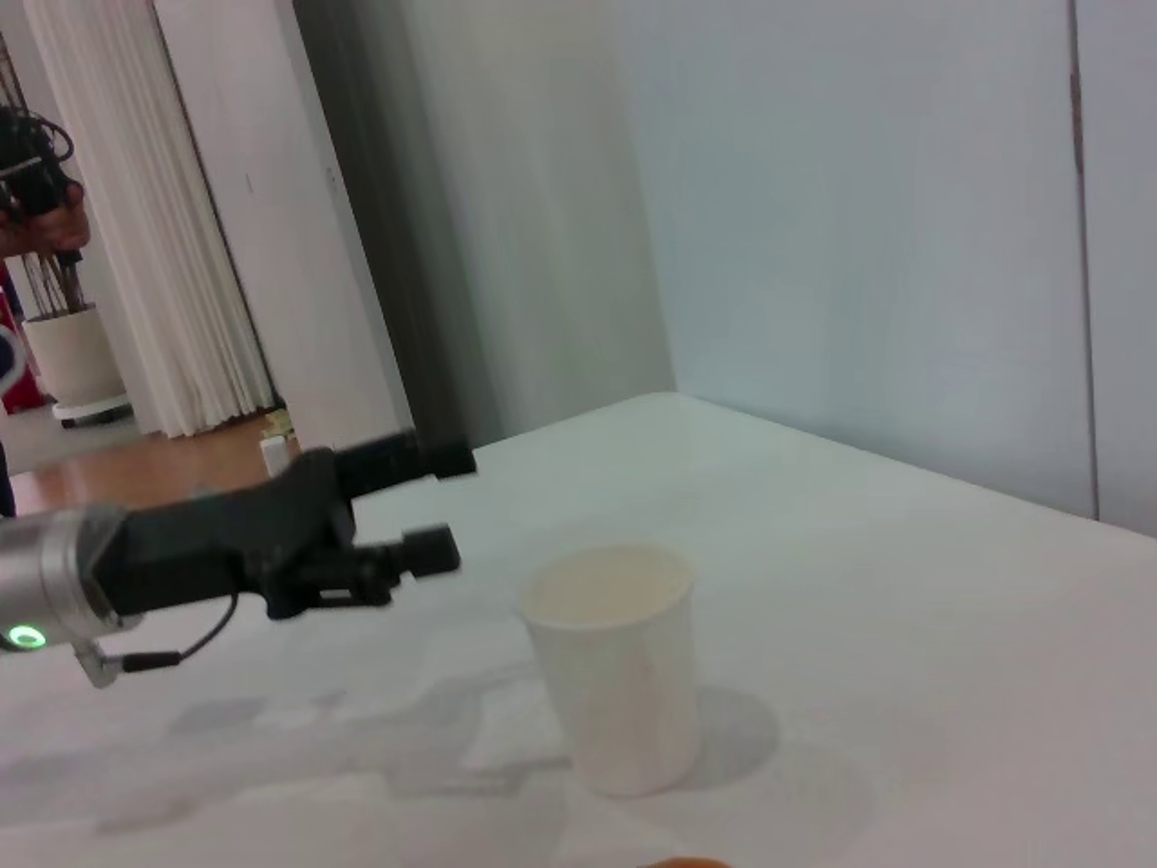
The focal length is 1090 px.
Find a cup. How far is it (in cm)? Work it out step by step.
Position in the image: (615, 669)
Edge pixels: (604, 546), (616, 794)
Span in pixels = √((616 - 604)² + (794 - 546)²) = 248 px
Physical span ≈ 9.7 cm
Depth = focal length · physical span / span in pixels = 1090 · 9.7 / 248 = 42.6 cm
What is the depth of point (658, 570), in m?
0.433
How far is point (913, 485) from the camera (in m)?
0.645
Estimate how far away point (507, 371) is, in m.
1.548
